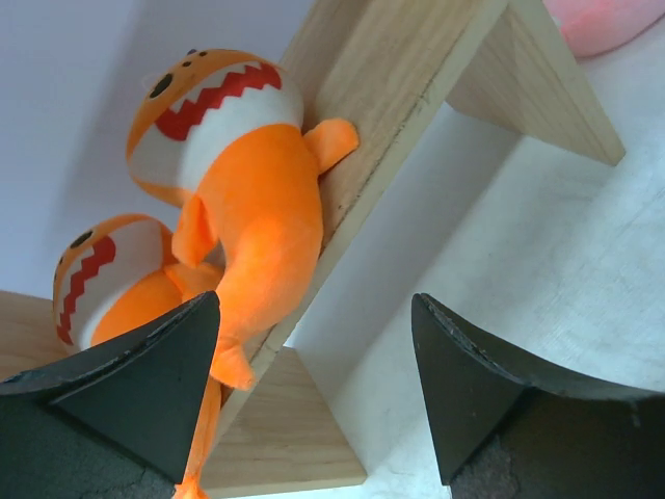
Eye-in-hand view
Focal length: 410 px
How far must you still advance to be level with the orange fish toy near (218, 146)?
Around 10.7 cm

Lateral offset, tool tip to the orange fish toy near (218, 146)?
Left: 5.8 cm

